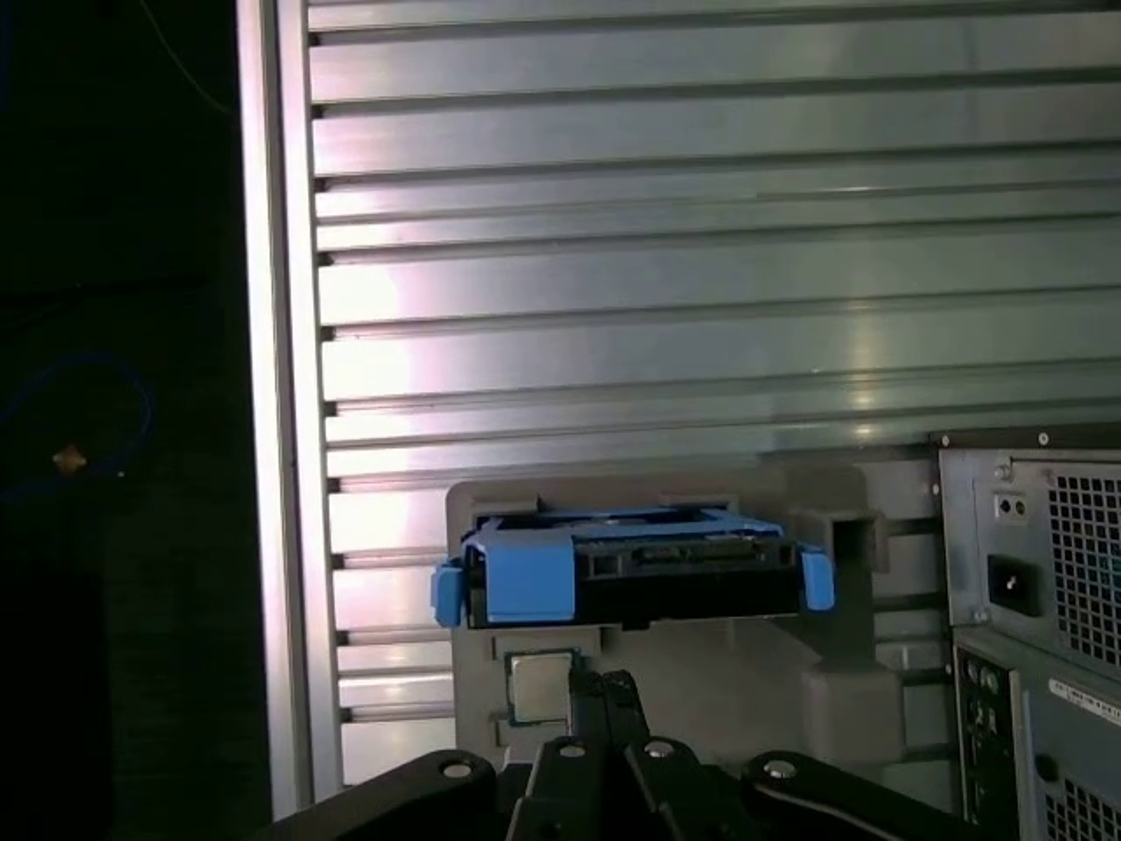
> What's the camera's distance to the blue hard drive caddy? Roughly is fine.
Roughly 207 mm
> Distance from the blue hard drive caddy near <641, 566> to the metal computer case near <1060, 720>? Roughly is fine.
Roughly 206 mm
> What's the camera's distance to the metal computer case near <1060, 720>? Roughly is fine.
Roughly 277 mm
